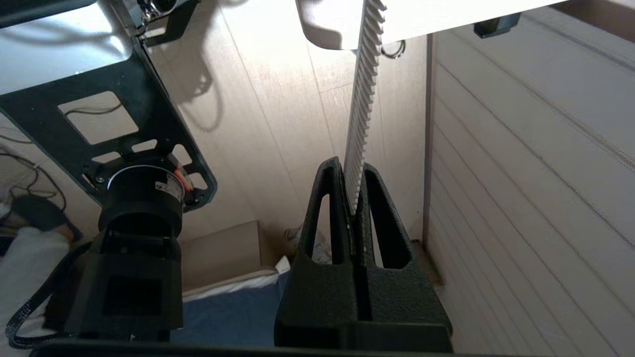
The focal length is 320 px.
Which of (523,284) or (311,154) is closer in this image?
(523,284)

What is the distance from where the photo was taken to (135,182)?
1.200ft

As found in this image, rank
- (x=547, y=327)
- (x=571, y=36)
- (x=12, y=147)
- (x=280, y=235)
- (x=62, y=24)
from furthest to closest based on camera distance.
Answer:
(x=280, y=235) → (x=12, y=147) → (x=547, y=327) → (x=571, y=36) → (x=62, y=24)

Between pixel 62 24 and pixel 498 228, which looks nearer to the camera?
pixel 62 24

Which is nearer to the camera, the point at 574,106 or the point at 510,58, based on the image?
the point at 574,106

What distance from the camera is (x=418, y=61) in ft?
3.438

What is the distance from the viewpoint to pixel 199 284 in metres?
1.222

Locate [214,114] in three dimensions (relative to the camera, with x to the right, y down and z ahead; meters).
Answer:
(-0.346, -0.213, 1.047)

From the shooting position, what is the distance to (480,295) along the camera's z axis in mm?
1186

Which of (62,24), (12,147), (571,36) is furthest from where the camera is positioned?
(12,147)

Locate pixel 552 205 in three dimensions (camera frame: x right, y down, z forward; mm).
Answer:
(480, 53, 658)

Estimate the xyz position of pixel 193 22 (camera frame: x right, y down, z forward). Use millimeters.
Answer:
(-344, -428, 865)

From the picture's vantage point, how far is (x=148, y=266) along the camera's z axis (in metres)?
0.325

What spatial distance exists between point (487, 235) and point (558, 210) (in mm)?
365

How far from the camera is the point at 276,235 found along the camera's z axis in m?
1.481

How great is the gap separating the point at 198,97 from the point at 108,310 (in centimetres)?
82.9

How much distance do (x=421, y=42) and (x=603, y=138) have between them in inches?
25.44

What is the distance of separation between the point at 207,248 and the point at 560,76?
50.35 inches

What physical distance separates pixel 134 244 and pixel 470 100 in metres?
0.840

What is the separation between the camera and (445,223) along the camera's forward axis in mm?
1331

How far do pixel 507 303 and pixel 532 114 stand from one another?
642 millimetres

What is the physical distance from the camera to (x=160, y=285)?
0.321 meters

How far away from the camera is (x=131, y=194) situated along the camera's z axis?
0.359 m
